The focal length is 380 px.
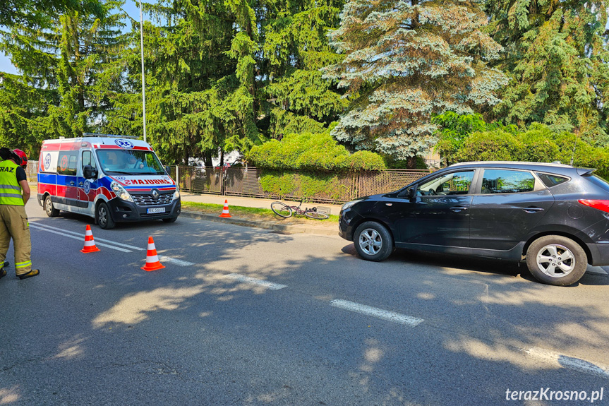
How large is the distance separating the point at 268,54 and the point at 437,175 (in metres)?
17.9

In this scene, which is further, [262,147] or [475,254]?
[262,147]

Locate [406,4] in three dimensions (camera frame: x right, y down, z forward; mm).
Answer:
(4661, -9095, 17438)

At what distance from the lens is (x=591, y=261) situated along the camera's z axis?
17.4 feet

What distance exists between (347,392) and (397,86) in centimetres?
1736

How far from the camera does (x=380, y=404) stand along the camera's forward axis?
8.90 feet

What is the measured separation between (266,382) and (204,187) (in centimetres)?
2002

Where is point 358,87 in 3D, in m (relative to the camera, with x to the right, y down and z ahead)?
(2.73, -5.85, 19.33)

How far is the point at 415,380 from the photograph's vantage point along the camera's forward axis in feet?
9.86

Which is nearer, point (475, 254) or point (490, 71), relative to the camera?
point (475, 254)

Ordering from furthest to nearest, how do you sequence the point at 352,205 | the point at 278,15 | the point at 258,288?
the point at 278,15, the point at 352,205, the point at 258,288

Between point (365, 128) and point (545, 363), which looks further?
point (365, 128)

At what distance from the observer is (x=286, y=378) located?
3021mm

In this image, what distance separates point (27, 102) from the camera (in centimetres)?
3069

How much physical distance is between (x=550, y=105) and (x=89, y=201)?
24553mm

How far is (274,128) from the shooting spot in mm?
23016

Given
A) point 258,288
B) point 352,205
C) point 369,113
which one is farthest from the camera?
point 369,113

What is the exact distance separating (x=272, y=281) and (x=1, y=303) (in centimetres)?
341

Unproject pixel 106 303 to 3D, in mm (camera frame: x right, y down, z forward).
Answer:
(-2444, 1240, 4703)

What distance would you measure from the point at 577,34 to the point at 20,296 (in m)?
29.1

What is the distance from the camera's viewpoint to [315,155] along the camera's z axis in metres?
16.5

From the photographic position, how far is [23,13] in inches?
433

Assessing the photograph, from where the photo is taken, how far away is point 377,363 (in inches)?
128
